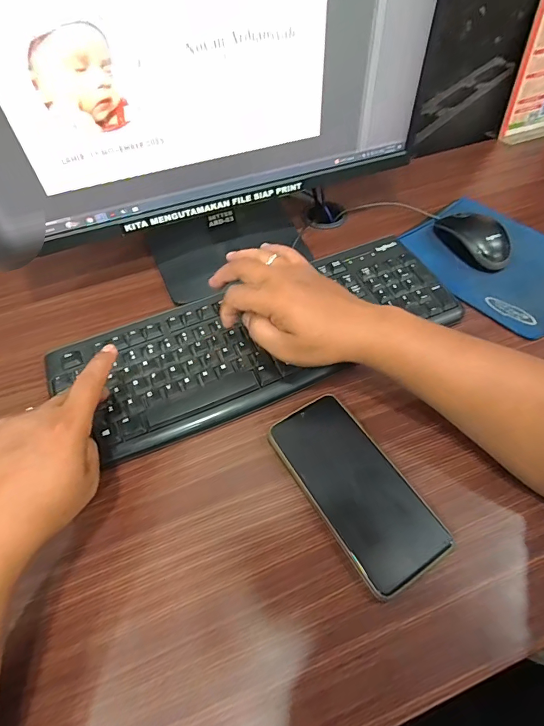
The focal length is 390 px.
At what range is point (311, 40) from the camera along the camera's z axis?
37.2 centimetres

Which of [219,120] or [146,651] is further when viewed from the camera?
[219,120]

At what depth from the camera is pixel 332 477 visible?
33.9 centimetres

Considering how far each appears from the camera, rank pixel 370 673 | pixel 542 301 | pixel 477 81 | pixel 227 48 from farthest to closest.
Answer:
pixel 477 81 > pixel 542 301 > pixel 227 48 > pixel 370 673

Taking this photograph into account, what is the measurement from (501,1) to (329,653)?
2.600 feet

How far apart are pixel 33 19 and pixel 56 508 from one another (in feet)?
1.173

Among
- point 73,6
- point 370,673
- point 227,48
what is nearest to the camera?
point 370,673

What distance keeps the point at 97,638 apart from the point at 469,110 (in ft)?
2.832

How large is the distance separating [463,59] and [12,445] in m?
0.745

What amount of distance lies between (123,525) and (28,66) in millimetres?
381

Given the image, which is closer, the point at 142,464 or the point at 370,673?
the point at 370,673

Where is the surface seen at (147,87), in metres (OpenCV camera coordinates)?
(-0.113, -0.248, 0.356)

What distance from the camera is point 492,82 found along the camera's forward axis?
2.058ft

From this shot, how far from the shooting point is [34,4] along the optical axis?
292mm

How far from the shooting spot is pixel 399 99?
446 millimetres

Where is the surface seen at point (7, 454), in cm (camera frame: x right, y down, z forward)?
(-17.3, 6.0, 25.8)

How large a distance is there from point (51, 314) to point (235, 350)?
256 mm

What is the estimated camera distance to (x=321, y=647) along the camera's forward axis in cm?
27.9

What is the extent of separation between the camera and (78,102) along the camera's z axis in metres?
0.345

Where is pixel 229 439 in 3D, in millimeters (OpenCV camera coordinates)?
(-40, 72, 373)

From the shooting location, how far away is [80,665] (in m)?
0.282

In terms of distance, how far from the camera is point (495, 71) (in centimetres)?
61.5

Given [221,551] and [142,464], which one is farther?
[142,464]
